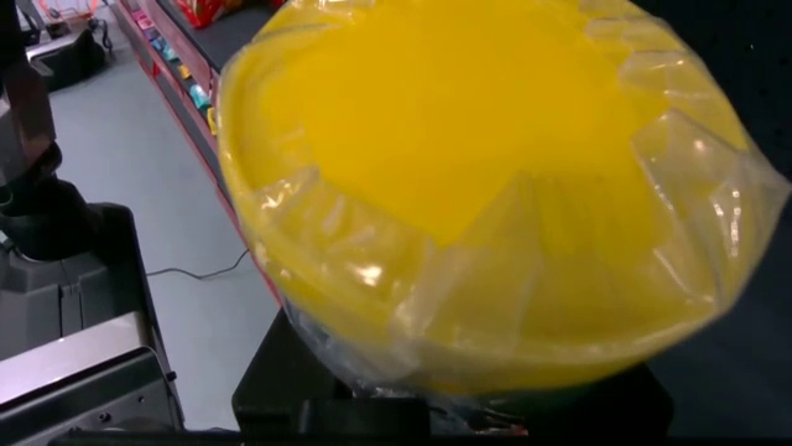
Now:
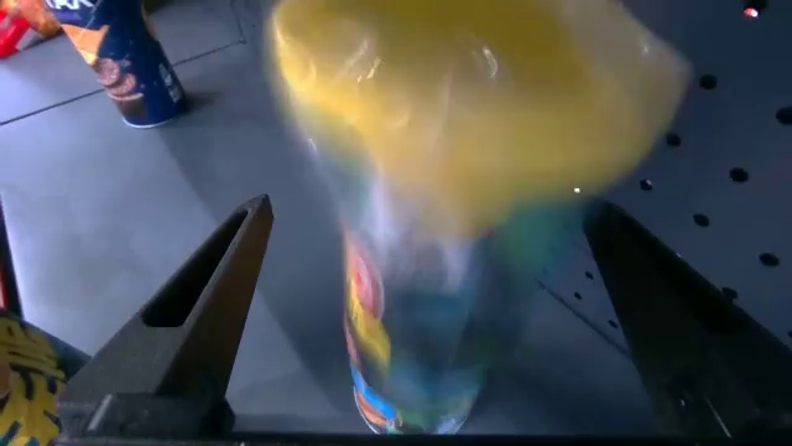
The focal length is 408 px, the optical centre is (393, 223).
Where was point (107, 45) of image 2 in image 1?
out of view
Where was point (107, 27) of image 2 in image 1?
out of view
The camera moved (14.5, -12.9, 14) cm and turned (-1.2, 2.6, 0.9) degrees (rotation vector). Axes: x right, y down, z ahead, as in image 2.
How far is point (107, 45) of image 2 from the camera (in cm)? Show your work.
Match in image 1: out of view, so can't triangulate
Depth by eye ≈ 33.2 cm
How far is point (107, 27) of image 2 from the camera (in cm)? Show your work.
Match in image 1: out of view, so can't triangulate
Depth by eye ≈ 32.4 cm
